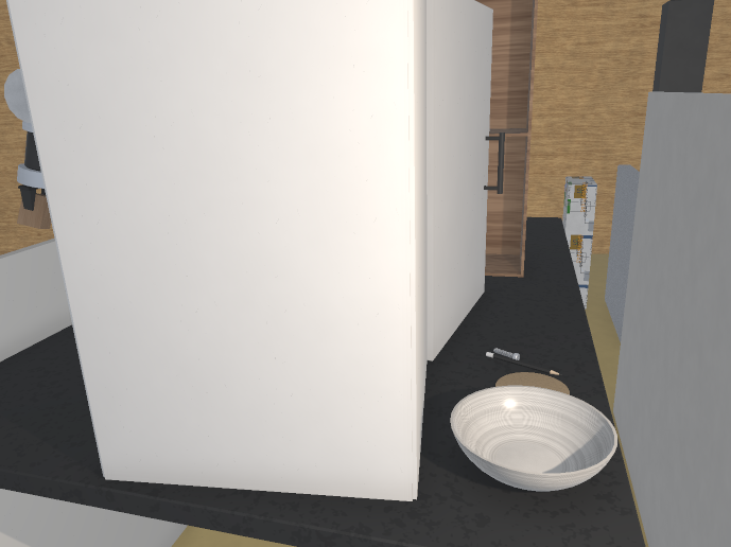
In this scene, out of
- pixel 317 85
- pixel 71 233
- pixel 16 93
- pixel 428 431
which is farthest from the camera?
pixel 16 93

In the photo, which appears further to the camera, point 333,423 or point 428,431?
point 428,431

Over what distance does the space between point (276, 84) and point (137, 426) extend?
39.0cm

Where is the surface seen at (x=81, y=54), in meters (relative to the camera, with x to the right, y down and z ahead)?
(-0.250, -0.192, 0.492)

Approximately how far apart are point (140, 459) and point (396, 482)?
282mm

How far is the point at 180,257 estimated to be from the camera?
0.538m

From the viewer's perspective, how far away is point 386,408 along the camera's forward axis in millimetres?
558

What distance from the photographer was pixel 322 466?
0.589 meters

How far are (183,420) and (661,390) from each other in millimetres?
1193

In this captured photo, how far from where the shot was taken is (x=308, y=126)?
48.4 centimetres

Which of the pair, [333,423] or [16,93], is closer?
[333,423]

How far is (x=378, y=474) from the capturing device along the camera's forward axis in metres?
0.583

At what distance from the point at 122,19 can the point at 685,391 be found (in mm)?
1202

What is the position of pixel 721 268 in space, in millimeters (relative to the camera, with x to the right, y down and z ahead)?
(624, -8, 1002)

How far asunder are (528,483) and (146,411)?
15.72 inches

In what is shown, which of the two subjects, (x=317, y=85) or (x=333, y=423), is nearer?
(x=317, y=85)

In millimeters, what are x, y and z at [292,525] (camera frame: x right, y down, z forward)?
(-73, 251, 562)

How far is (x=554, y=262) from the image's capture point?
137.4 centimetres

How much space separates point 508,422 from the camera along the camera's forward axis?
692 millimetres

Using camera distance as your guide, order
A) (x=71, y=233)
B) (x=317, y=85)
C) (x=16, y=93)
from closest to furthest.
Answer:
(x=317, y=85) → (x=71, y=233) → (x=16, y=93)

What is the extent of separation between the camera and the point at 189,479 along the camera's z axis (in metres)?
0.618

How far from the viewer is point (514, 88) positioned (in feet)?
4.302

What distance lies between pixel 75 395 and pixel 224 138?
0.532 metres
